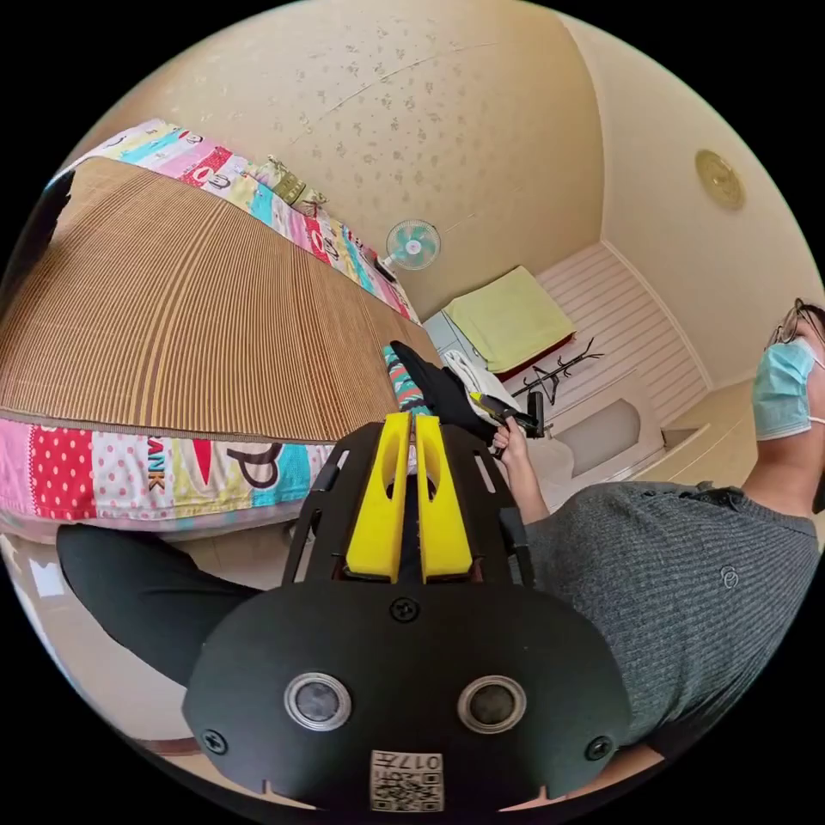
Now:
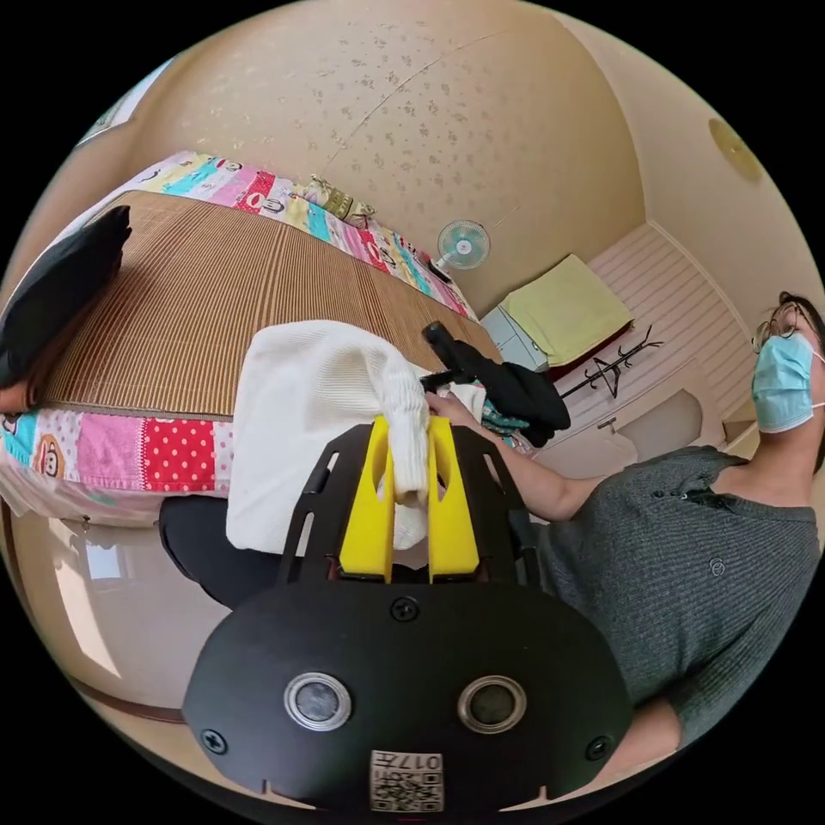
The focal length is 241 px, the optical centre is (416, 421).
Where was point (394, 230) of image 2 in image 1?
[344, 223]
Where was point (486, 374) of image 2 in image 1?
[425, 377]
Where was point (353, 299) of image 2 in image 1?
[283, 287]
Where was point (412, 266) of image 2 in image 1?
[356, 261]
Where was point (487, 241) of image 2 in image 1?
[438, 244]
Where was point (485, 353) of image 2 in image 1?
[424, 356]
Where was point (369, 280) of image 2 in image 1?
[306, 270]
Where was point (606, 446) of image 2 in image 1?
[545, 451]
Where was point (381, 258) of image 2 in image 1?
[324, 248]
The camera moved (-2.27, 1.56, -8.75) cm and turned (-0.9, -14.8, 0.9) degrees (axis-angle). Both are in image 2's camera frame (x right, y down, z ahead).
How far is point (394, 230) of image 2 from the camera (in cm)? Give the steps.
Match in image 1: (344, 223)
Lens distortion: too large to triangulate
Depth ≈ 158.2 cm
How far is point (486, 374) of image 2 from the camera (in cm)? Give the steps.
Match in image 1: (425, 377)
Lens distortion: small
Without the rotation = (425, 377) rotated by (0.9, 14.8, -0.9) degrees = (489, 370)
Parallax in y = 370 - 374 = -4 px, too small to triangulate
Depth ≈ 90.5 cm
